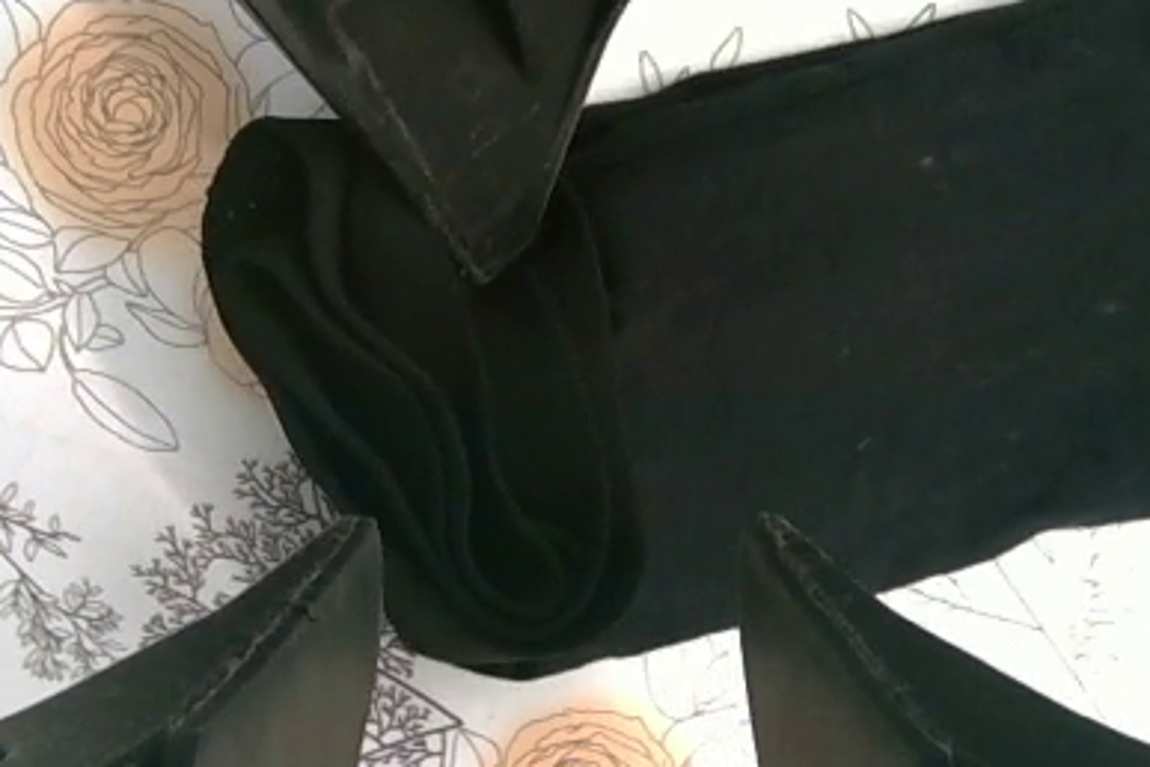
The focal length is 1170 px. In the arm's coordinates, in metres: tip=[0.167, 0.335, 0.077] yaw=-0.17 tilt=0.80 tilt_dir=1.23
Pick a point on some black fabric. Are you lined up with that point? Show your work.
Black fabric: pixel (967, 286)
Going straight down, the gripper lands at: (527, 505)
Offset right in the image ≈ 0.083 m
Offset up in the image ≈ 0.033 m
Image right, in the arm's axes = (cos(yaw), sin(yaw)) = (cos(-0.17), sin(-0.17)) = (0.986, -0.169)
Image up, in the arm's axes = (-sin(yaw), cos(yaw)) = (0.169, 0.986)
Move = offset right · image right + offset up · image up = 0.083 · (0.986, -0.169) + 0.033 · (0.169, 0.986) = (0.087, 0.019) m
Goal = tip + move = (0.167, 0.335) + (0.087, 0.019) = (0.254, 0.354) m
Length of the move = √(0.087² + 0.019²) = 0.089 m
Lined up (within 0.02 m)? 0.089 ≥ 0.02, so no
